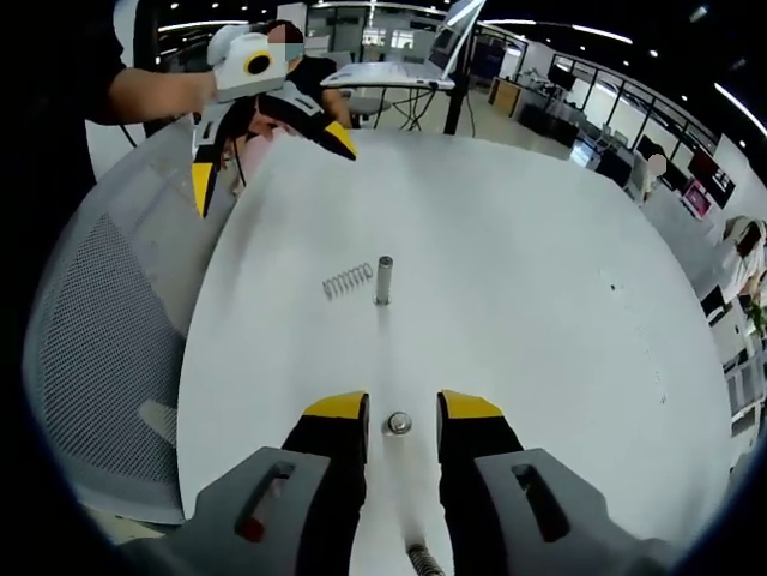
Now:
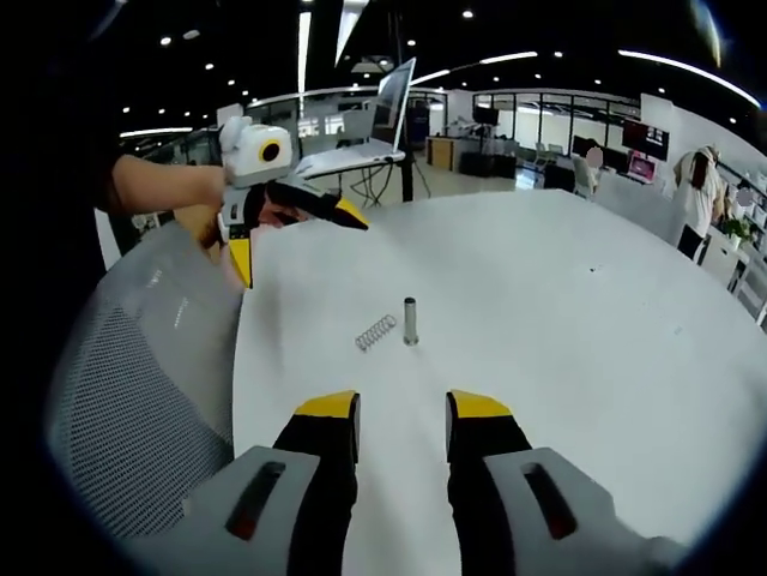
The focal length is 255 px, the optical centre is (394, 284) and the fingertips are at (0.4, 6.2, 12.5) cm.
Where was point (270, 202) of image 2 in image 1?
[260, 113]
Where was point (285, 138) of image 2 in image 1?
[277, 51]
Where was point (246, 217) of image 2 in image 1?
[218, 137]
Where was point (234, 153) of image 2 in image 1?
[221, 64]
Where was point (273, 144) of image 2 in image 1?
[263, 56]
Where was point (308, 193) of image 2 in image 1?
[299, 110]
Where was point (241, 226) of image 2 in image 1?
[210, 147]
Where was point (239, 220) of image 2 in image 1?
[210, 140]
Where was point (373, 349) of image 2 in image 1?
[339, 298]
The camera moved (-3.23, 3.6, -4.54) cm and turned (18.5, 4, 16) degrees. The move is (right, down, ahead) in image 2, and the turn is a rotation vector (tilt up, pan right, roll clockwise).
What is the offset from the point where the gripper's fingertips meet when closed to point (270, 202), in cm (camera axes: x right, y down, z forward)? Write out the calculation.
In image 1: (260, 113)
Lens distortion: too large to triangulate
Depth ≈ 24.3 cm
Right of the camera ≈ -13.4 cm
Down from the camera ≈ -8.9 cm
Offset = (right, down, depth) - fingertips = (-13.4, -8.9, 24.3) - (0.4, 6.2, 12.5) = (-13.8, -15.1, 11.8) cm
Is that point where the fingertips would close? no
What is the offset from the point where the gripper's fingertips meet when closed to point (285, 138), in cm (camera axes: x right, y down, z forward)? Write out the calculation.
In image 1: (277, 51)
Lens distortion: too large to triangulate
Depth ≈ 19.3 cm
Right of the camera ≈ -10.0 cm
Down from the camera ≈ -13.5 cm
Offset = (right, down, depth) - fingertips = (-10.0, -13.5, 19.3) - (0.4, 6.2, 12.5) = (-10.4, -19.7, 6.8) cm
Is that point where the fingertips would close? no
